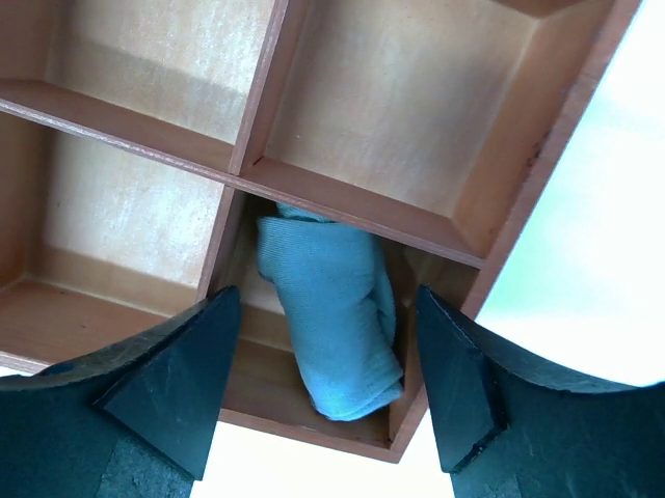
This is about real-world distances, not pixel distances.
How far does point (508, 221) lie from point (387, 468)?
0.542 ft

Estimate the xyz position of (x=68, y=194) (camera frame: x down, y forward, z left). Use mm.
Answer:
(-21, 159, 108)

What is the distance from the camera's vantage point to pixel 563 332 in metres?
0.195

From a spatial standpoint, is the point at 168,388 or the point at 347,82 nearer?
the point at 168,388

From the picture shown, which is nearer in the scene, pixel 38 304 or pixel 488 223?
pixel 488 223

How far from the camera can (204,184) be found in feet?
0.522

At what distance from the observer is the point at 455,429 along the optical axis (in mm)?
97

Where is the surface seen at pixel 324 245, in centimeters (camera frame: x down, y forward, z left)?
(-0.1, 14.0, 0.6)

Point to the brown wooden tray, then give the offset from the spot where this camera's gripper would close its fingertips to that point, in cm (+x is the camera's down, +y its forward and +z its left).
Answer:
(540, 156), offset (-4.4, -3.4, -6.2)

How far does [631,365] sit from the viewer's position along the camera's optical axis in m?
0.203

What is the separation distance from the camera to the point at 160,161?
0.379ft

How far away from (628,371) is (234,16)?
0.790 feet

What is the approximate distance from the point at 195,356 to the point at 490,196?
10.3 cm

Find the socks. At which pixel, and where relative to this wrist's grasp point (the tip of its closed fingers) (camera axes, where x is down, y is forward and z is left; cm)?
[333, 312], offset (0.5, -0.4, -0.2)

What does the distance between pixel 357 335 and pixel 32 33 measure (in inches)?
5.89

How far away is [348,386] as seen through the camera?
150 mm

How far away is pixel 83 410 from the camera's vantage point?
6.1cm

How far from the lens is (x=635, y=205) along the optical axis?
173 millimetres

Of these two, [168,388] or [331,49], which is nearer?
[168,388]
